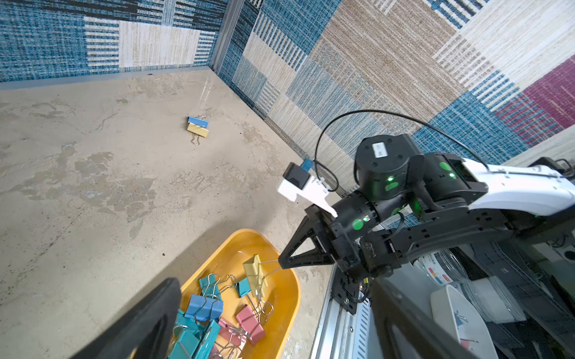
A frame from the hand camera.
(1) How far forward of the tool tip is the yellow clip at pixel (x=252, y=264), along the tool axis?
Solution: 0.179 metres
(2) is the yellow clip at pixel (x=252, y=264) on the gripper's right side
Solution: no
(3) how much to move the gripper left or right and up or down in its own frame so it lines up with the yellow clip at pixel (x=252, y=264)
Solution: left by 0.044 metres, then down by 0.198 metres
